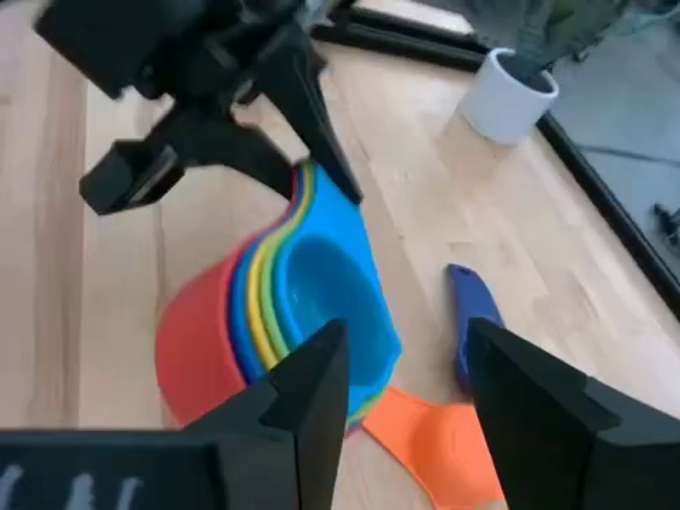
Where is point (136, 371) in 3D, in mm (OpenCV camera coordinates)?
(-110, 63, 253)

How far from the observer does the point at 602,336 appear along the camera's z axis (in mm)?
398

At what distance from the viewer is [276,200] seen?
0.36 metres

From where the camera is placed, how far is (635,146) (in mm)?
2710

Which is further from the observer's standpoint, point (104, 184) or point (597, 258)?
point (597, 258)

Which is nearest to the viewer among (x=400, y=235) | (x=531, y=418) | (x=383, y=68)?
(x=531, y=418)

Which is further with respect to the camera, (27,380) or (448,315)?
(448,315)

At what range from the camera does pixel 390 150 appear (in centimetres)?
45.8

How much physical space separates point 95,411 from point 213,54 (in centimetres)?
18.2

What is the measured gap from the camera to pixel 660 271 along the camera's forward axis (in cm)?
47.4

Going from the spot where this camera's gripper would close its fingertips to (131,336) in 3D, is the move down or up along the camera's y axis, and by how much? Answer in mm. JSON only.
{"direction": "down", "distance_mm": 27}

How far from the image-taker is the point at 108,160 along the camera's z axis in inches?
8.39

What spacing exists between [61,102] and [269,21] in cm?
23.2

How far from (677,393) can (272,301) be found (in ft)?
1.35

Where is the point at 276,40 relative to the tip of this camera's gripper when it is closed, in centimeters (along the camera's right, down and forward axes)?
(-4.2, -11.1, 8.9)

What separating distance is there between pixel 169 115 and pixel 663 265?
1.673ft

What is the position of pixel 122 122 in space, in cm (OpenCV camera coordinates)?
(-16.7, -10.2, 36.0)

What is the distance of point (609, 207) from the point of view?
0.52 metres

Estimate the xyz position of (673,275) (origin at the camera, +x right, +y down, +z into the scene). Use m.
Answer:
(0.359, 0.022, 0.473)

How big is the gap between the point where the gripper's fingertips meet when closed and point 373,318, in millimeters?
80

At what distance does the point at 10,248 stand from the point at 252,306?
206mm

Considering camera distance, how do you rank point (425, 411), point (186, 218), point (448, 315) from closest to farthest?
point (425, 411)
point (186, 218)
point (448, 315)

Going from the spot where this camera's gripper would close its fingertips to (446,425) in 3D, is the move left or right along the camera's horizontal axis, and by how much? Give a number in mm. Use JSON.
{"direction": "right", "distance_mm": 47}

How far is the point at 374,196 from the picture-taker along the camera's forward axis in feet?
1.34

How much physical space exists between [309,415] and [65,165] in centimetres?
32.4

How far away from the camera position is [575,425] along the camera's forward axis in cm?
5.9

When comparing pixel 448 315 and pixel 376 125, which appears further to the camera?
pixel 376 125
